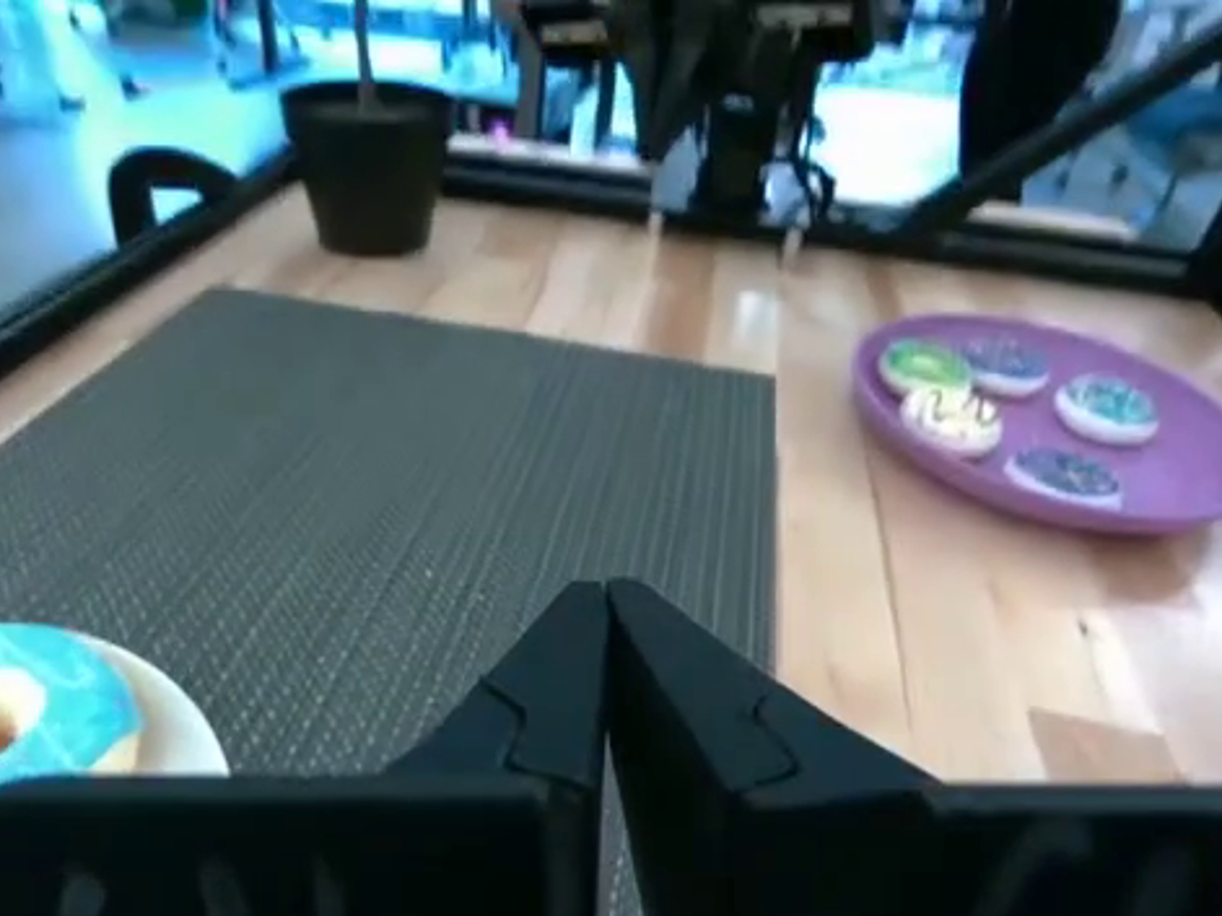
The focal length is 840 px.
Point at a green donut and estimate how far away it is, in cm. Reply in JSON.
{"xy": [917, 364], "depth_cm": 46.1}
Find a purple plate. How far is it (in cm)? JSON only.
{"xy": [1192, 476], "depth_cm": 41.1}
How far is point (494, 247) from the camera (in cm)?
60.6
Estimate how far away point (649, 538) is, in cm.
35.7
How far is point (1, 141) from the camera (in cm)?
333.8
